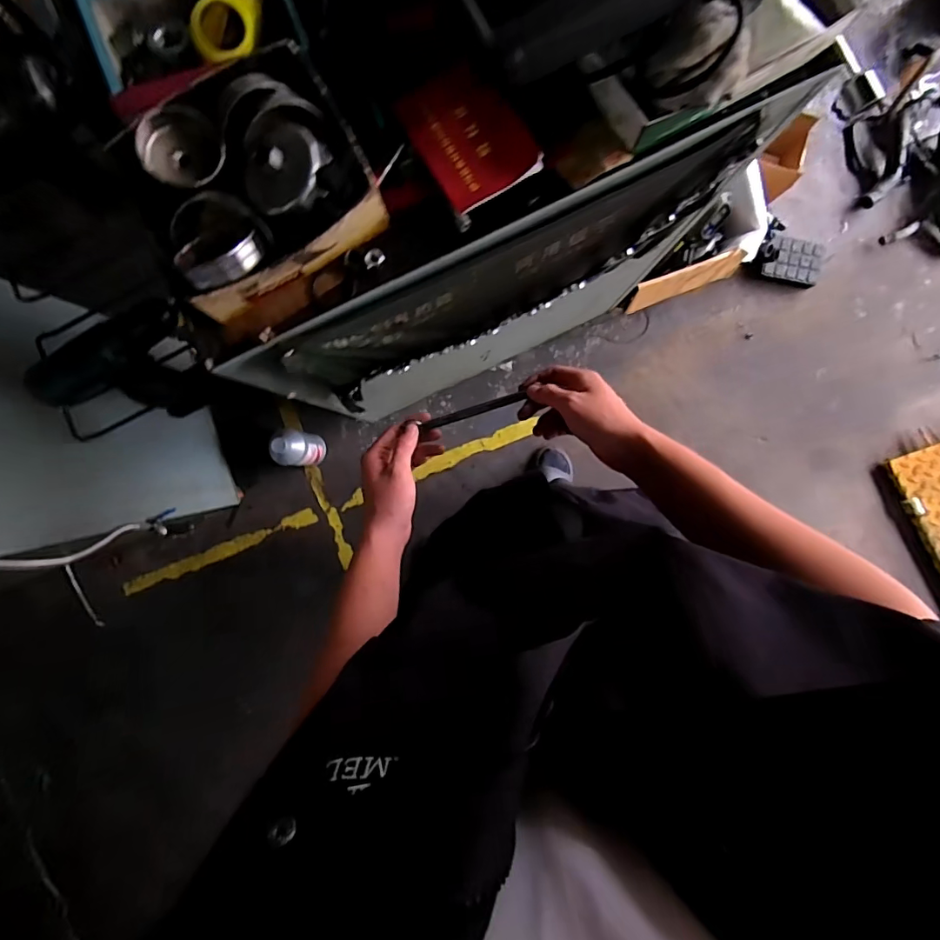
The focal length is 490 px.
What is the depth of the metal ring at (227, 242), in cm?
44.1
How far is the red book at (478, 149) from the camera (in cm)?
50.1
